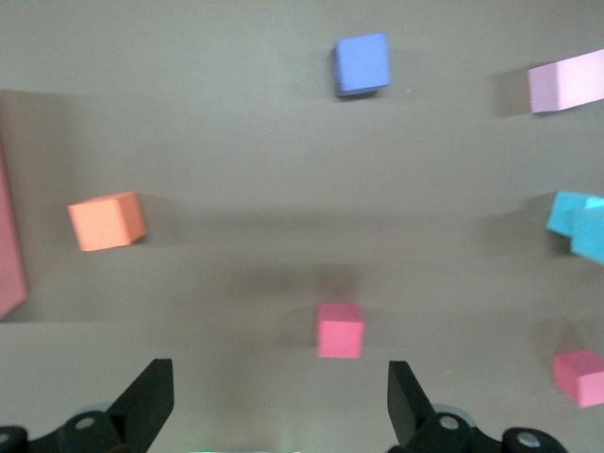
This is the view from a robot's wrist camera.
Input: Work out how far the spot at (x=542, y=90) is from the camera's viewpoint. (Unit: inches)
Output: I'd estimate 19.2 in.
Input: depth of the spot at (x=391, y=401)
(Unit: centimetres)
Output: 14.3 cm or so.
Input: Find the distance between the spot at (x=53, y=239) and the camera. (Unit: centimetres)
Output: 53.9 cm or so.
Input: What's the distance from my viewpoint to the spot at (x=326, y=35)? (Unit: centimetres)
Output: I'd estimate 48.3 cm.
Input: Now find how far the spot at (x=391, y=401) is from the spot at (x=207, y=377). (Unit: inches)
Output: Roughly 21.1 in.
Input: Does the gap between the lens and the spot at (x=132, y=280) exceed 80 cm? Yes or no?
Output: no
